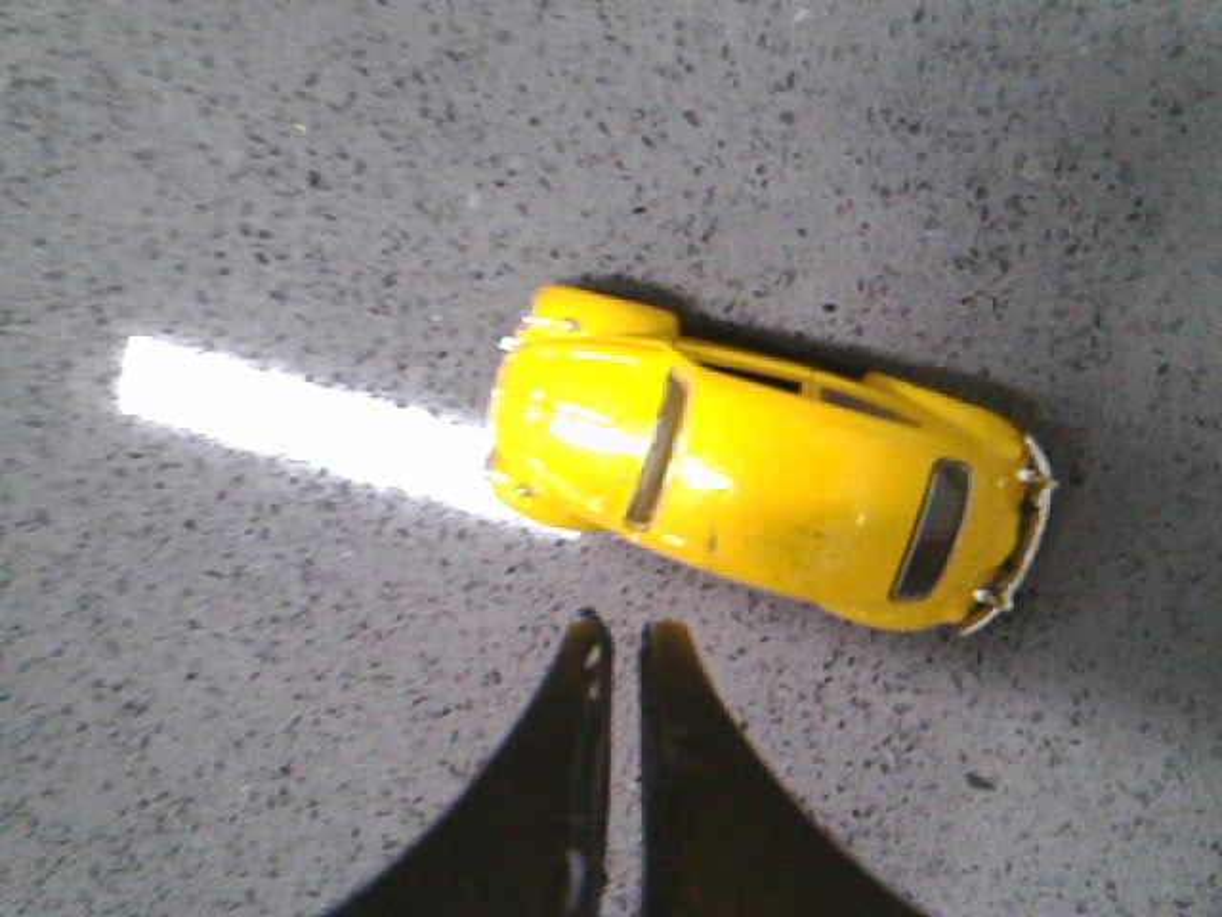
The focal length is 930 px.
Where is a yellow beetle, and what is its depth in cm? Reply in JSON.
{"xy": [875, 497], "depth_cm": 15.9}
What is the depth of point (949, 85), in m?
0.183
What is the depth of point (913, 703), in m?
0.196
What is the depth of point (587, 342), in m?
0.174
